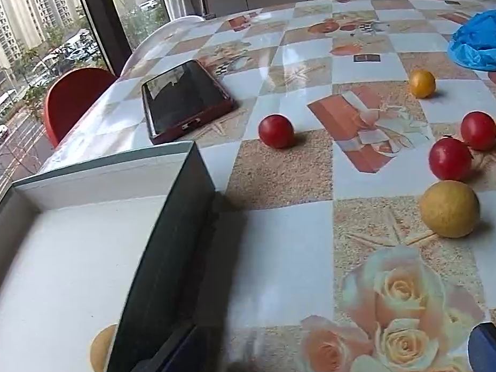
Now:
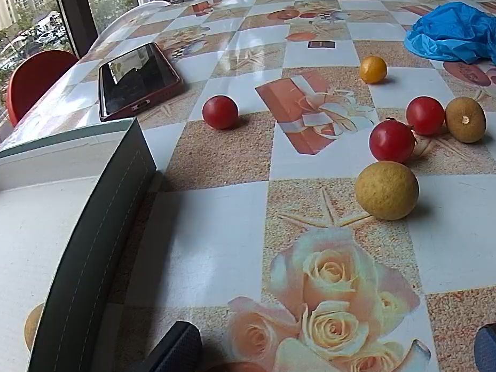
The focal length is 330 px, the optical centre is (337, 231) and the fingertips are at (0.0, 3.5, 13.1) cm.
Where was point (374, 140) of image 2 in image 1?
[433, 158]
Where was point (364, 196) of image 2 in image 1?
[431, 216]
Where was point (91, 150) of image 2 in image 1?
[149, 171]
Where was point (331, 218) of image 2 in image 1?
[398, 237]
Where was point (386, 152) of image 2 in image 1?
[446, 170]
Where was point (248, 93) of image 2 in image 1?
[300, 111]
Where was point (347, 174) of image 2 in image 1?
[409, 192]
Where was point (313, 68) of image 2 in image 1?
[362, 83]
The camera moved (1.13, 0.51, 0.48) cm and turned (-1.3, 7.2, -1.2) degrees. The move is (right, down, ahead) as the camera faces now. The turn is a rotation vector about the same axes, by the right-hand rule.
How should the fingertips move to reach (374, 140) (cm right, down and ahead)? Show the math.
Match in image 1: (433, 158)
Lens distortion: too large to triangulate
Estimated depth ≈ 16.1 cm
Right of the camera ≈ 1.9 cm
Down from the camera ≈ -4.6 cm
Offset = (right, down, depth) − fingertips = (1.9, -4.6, 16.1) − (0.0, 3.5, 13.1) = (1.9, -8.1, 3.0) cm
Between the fingers? no
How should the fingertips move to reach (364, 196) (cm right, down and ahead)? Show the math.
Match in image 1: (431, 216)
Lens distortion: too large to triangulate
Estimated depth ≈ 13.7 cm
Right of the camera = (x − centre x) × depth ÷ focal length = (364 − 337) × 13.7 ÷ 330 = 1.1 cm
Down from the camera = (y − centre y) × depth ÷ focal length = (196 − 231) × 13.7 ÷ 330 = -1.5 cm
Offset = (right, down, depth) − fingertips = (1.1, -1.5, 13.7) − (0.0, 3.5, 13.1) = (1.1, -5.0, 0.6) cm
Between the fingers? no
